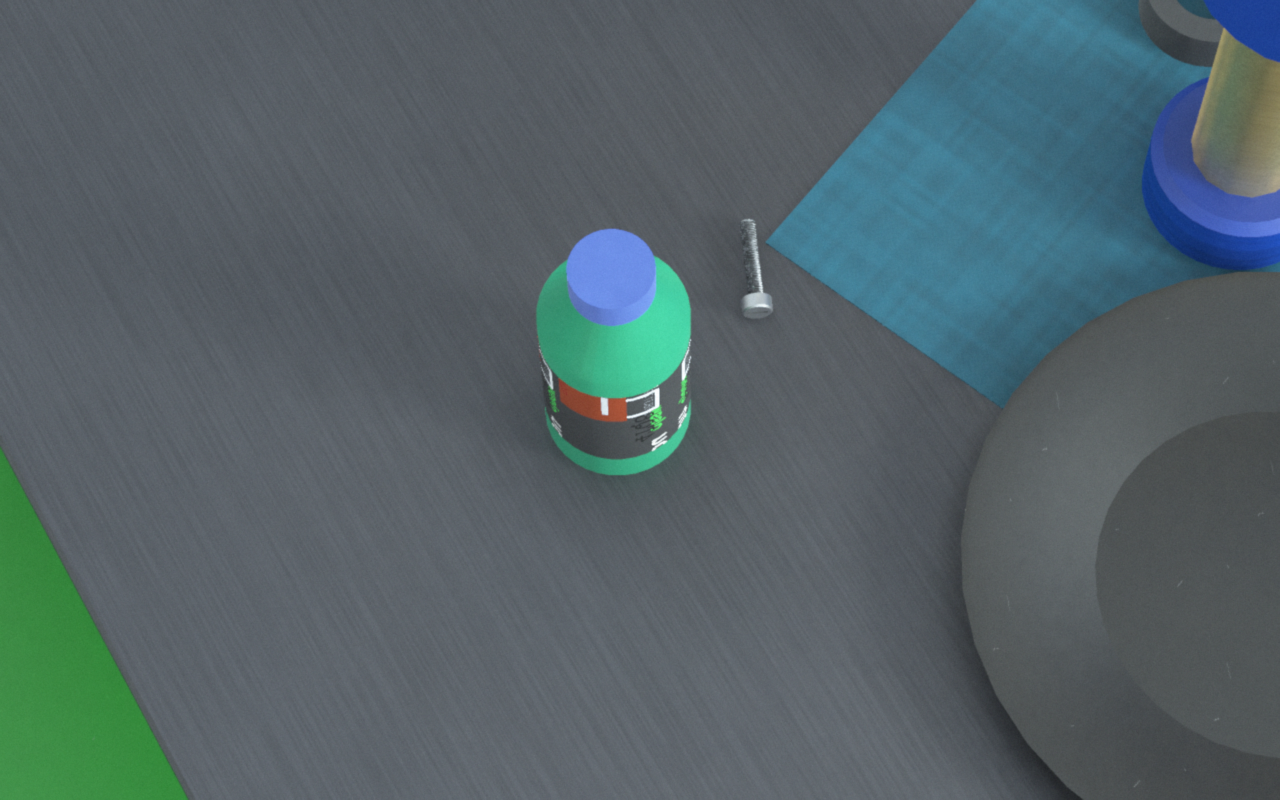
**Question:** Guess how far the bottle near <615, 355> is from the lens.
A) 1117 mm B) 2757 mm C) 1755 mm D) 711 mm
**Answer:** A

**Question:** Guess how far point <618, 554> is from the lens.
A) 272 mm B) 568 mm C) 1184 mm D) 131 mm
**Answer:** C

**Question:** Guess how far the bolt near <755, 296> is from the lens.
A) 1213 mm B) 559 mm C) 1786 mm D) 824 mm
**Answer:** A

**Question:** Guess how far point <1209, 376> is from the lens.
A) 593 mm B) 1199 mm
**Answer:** B

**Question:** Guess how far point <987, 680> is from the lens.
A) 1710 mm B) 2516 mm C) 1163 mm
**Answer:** C

